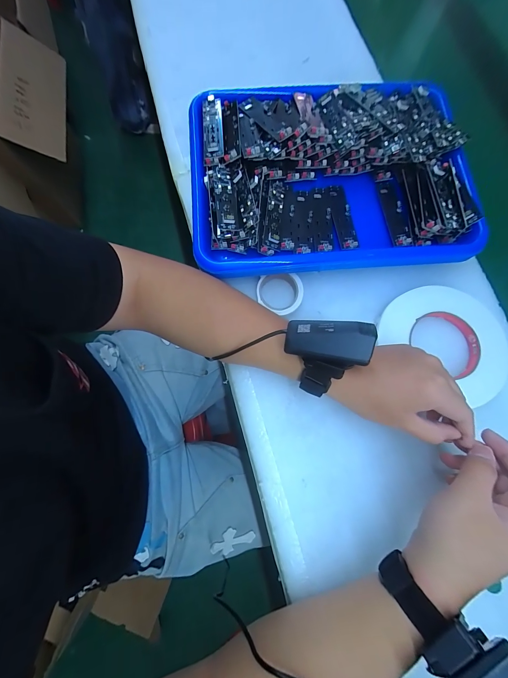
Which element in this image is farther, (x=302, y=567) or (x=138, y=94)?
(x=138, y=94)

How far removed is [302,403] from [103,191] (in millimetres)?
1605

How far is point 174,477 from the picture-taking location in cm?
43.7

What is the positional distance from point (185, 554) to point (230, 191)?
547mm

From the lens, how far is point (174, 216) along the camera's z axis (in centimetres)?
145.5

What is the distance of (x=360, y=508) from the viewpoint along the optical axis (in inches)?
10.88

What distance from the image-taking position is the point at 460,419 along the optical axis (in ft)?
0.751

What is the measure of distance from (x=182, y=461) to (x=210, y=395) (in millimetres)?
123

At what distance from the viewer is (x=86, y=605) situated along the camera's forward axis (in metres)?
0.779

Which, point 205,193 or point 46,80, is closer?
point 205,193

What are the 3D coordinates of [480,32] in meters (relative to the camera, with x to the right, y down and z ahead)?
(0.520, -0.703, 0.623)

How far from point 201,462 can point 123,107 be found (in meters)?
1.493

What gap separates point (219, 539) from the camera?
0.449m

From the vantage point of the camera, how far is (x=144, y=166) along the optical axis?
1.372 metres

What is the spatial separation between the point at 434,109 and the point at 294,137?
18.7 cm

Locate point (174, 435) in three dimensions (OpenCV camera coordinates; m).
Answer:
(-0.137, 0.165, 0.462)

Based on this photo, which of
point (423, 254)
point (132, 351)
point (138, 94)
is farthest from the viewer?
point (138, 94)

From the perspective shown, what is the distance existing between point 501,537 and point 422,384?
0.118 meters

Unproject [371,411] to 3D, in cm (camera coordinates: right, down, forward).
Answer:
(10.6, 6.6, 24.4)

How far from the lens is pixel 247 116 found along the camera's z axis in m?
0.339

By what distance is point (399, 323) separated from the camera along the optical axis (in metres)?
0.315

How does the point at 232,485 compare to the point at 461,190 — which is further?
the point at 232,485

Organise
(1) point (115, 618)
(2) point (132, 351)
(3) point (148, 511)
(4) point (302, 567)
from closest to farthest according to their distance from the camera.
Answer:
(4) point (302, 567) → (3) point (148, 511) → (2) point (132, 351) → (1) point (115, 618)
